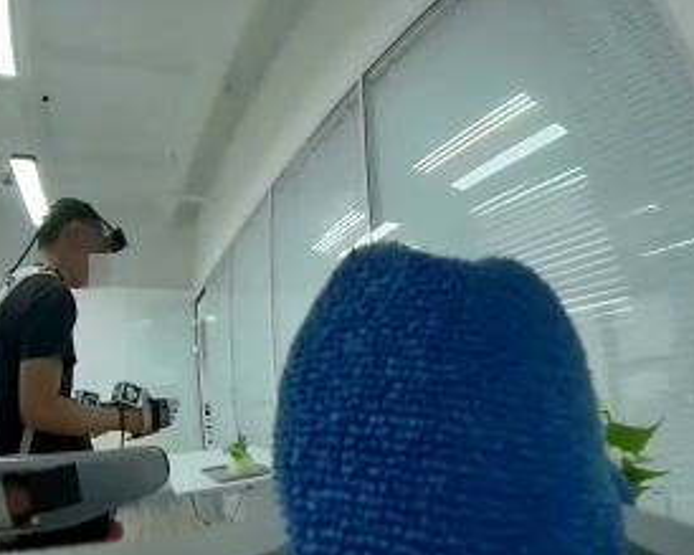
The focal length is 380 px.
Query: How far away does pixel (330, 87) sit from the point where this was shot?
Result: about 1.831 metres
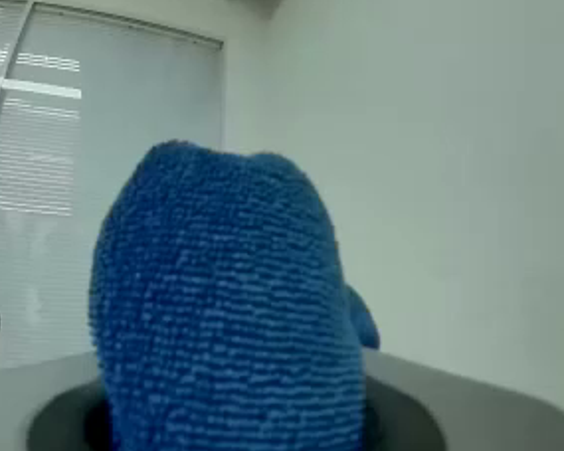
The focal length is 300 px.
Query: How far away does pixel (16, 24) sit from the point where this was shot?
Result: about 0.914 metres
